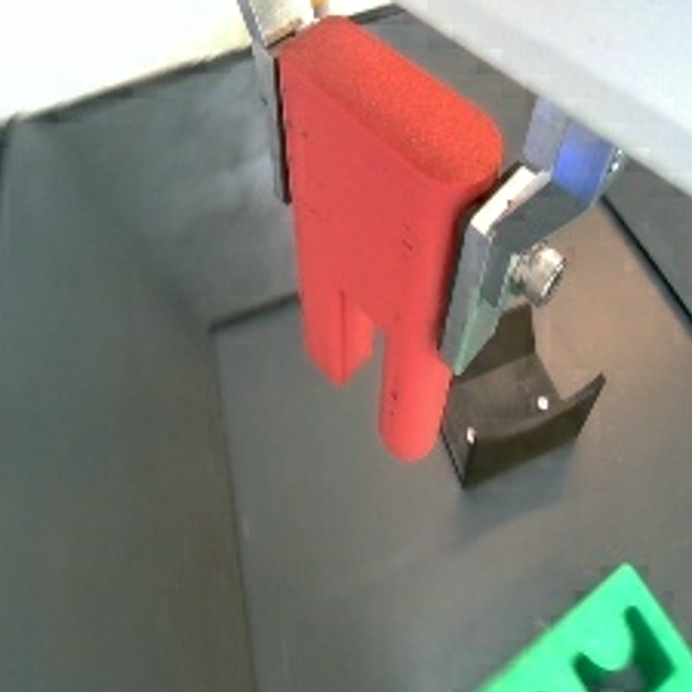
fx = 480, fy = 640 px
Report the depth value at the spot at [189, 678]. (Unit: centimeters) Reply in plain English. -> The spot at [189, 678] appears at a camera distance of 33.9 centimeters.
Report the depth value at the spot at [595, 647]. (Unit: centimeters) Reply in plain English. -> The spot at [595, 647] appears at a camera distance of 33.3 centimeters.
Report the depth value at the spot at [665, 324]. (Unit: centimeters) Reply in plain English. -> The spot at [665, 324] appears at a camera distance of 51.2 centimeters.
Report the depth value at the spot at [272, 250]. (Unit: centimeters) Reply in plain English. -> The spot at [272, 250] appears at a camera distance of 54.3 centimeters.
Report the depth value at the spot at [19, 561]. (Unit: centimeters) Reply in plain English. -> The spot at [19, 561] appears at a camera distance of 29.7 centimeters.
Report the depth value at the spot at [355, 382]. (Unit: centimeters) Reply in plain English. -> The spot at [355, 382] appears at a camera distance of 50.3 centimeters.
